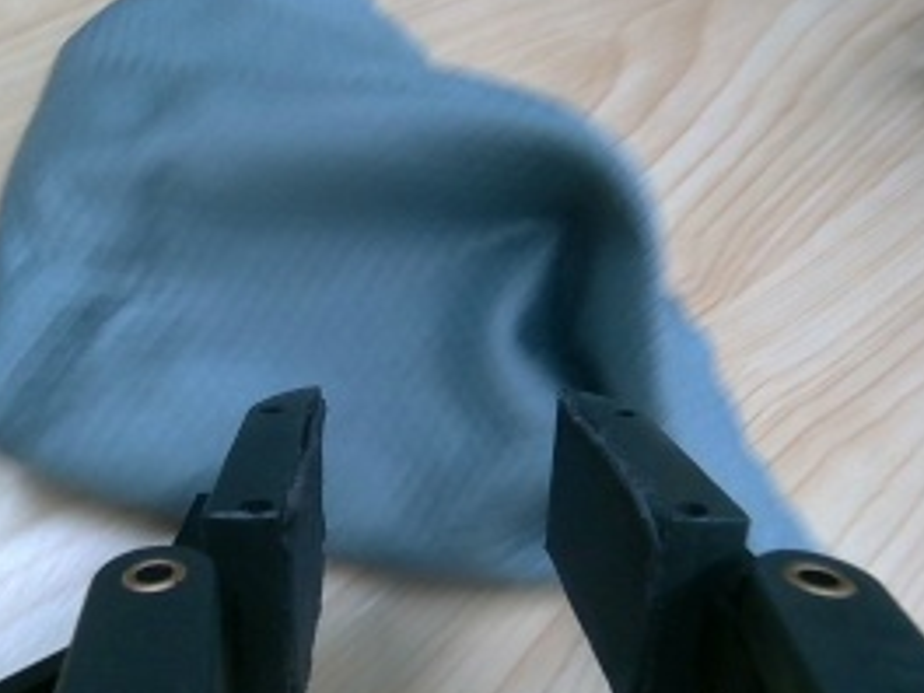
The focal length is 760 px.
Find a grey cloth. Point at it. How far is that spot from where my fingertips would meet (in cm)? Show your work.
Where the fingertips would meet: pixel (429, 460), depth: about 11.4 cm
Grey cloth: pixel (306, 211), depth: about 15.8 cm
Ahead = object depth - fingertip depth = 15.8 - 11.4 = 4.4 cm
Right of the fingertips: about -2.2 cm
Down from the fingertips: about -4.9 cm
Distance = sqrt(ahead^2 + right^2 + down^2) = sqrt(4.4^2 + (-2.2)^2 + (-4.9)^2) = 6.9 cm
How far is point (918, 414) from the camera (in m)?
0.16
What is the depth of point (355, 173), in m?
0.16
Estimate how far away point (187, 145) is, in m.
0.16
